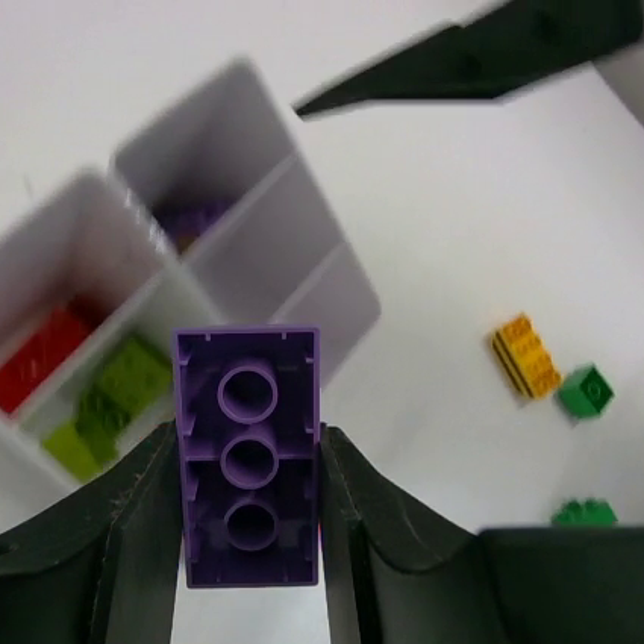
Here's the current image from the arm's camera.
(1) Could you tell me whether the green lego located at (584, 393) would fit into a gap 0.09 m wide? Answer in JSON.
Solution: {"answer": true}
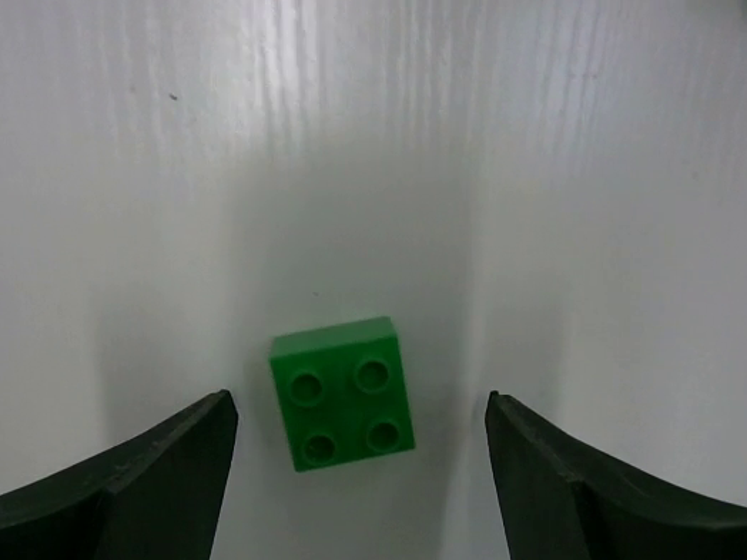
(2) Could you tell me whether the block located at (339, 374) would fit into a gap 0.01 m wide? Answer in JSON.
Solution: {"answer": false}
